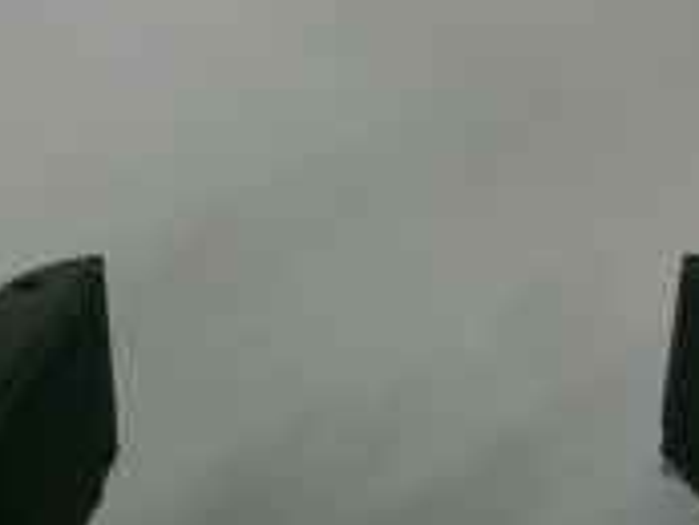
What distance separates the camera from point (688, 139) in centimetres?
15.8

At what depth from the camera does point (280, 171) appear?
0.510 feet

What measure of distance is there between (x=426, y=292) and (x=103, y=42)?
0.09 metres

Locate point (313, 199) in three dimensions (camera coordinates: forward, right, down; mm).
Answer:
(152, -6, -11)

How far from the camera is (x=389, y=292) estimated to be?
14.2 cm

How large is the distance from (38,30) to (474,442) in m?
0.12

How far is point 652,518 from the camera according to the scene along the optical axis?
12.2 cm

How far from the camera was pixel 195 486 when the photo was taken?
12.6 centimetres

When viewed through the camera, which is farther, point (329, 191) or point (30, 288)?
point (329, 191)

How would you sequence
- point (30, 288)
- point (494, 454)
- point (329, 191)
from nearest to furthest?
point (30, 288) → point (494, 454) → point (329, 191)

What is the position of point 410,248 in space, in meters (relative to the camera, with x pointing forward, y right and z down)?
(0.147, 0.010, -0.002)

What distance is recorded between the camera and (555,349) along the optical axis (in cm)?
13.7

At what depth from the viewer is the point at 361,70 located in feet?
0.55

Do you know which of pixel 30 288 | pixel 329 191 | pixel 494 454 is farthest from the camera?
pixel 329 191

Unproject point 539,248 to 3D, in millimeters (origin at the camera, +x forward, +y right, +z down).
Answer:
(146, 31, -2)

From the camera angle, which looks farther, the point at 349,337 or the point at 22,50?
the point at 22,50

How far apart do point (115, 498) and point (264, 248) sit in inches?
1.83

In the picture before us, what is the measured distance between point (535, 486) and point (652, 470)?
17 mm

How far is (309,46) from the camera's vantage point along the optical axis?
0.17m

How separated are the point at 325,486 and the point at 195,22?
0.10 m

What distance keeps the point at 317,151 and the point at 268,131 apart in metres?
0.01

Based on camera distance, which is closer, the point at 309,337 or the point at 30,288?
the point at 30,288

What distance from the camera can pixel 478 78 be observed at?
0.546 feet
